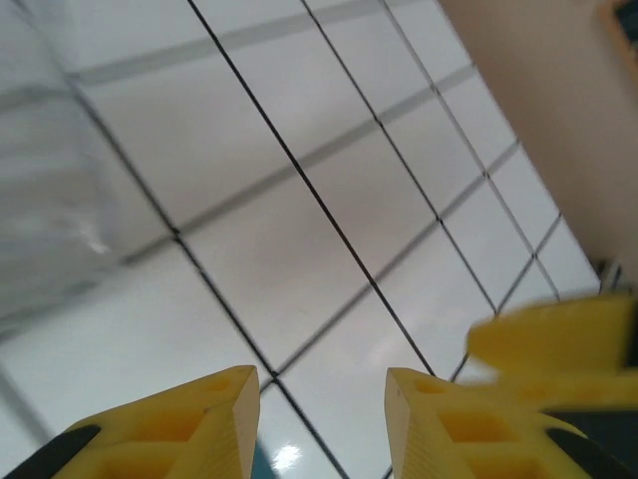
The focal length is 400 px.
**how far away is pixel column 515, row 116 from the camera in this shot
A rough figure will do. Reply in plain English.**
I'd estimate 50 centimeters.

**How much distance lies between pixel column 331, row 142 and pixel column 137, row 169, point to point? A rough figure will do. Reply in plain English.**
14 centimeters or so.

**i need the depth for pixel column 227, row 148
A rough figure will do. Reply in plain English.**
Roughly 25 centimeters from the viewpoint.

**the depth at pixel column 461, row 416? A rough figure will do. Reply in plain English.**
Roughly 7 centimeters from the viewpoint.

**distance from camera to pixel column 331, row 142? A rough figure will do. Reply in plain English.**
Roughly 30 centimeters from the viewpoint.

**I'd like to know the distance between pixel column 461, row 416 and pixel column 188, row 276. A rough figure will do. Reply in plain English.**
My estimate is 18 centimeters.

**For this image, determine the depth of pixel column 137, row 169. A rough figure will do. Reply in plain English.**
About 22 centimeters.

